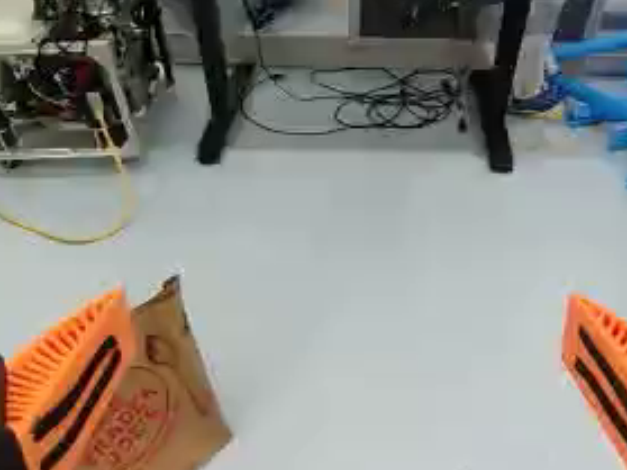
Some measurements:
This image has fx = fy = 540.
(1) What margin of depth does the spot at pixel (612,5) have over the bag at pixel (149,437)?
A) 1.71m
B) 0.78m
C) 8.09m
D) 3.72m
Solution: B
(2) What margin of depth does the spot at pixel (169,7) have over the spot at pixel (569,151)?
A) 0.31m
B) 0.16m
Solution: A
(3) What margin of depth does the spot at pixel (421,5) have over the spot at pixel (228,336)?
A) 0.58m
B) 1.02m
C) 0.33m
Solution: A
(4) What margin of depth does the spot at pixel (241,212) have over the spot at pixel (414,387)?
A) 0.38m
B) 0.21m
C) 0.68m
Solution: A
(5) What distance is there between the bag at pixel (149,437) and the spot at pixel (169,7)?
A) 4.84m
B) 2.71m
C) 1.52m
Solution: C
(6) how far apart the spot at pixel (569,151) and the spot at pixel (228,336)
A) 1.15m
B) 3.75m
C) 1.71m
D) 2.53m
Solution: A
